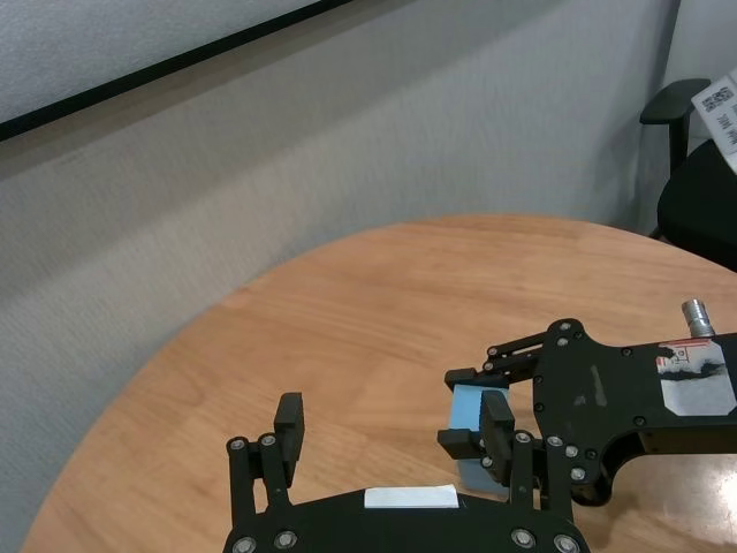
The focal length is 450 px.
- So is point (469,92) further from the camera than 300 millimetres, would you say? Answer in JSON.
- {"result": true}
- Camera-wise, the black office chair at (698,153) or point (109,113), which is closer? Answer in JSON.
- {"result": "point (109,113)"}
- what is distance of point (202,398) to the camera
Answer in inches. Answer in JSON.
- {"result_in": 16.2}
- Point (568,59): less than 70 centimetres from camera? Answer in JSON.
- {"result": false}
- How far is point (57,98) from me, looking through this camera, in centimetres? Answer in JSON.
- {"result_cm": 36.2}
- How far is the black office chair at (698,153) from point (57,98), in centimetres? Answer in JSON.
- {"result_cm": 128.8}
